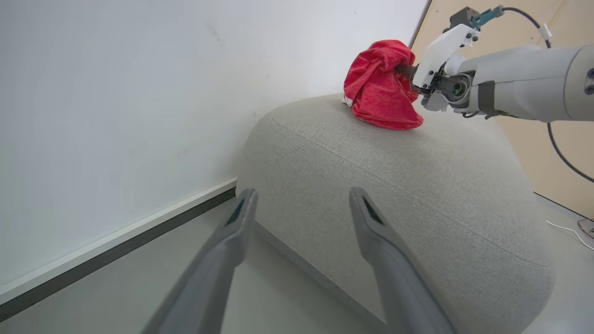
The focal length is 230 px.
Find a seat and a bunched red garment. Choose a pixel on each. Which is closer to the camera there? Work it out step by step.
Seat: pixel (394, 176), depth ≈ 34.6 cm
Bunched red garment: pixel (378, 88), depth ≈ 41.8 cm
Comparison: 34.6 < 41.8
Closer to the camera: seat
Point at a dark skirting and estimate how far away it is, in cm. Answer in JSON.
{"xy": [119, 250], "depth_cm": 46.7}
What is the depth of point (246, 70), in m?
0.51
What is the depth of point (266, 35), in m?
0.50
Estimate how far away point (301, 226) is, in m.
0.42
